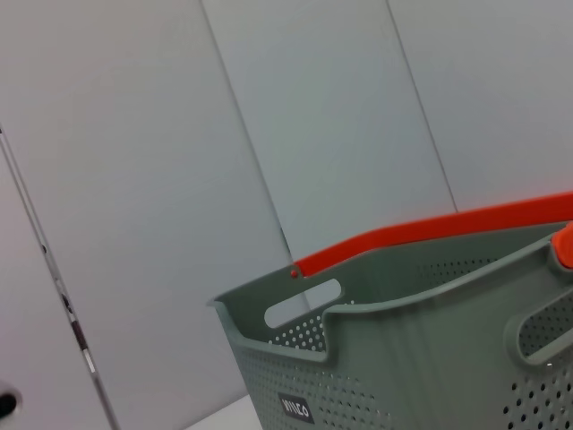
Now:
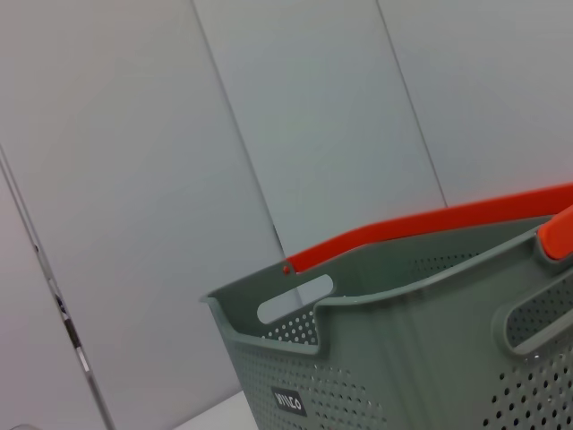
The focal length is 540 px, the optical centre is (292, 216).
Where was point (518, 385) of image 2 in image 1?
[531, 396]
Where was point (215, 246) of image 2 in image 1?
[222, 249]
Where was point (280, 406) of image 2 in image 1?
[287, 412]
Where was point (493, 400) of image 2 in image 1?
[505, 411]
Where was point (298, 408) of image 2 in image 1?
[305, 415]
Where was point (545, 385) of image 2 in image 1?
[558, 396]
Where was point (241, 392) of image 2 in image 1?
[247, 396]
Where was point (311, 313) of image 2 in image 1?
[318, 318]
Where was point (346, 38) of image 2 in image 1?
[357, 41]
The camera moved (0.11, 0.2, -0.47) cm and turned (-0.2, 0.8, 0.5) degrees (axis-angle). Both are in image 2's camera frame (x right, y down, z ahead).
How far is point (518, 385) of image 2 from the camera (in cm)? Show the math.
In image 1: (531, 396)
Lens distortion: small
With the camera's turn undone = (531, 396) rotated by (0.2, -0.8, -0.5) degrees = (523, 391)
Shift in y = 391 − 385 = 6 px, too small to triangulate
Estimated depth ≈ 34.7 cm
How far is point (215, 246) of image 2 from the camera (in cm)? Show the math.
In image 1: (222, 249)
Lens distortion: small
With the camera's turn undone = (222, 249) rotated by (0.2, -0.8, -0.5) degrees = (215, 248)
Shift in y = 248 − 246 = 2 px, too small to triangulate
Estimated depth ≈ 92.7 cm
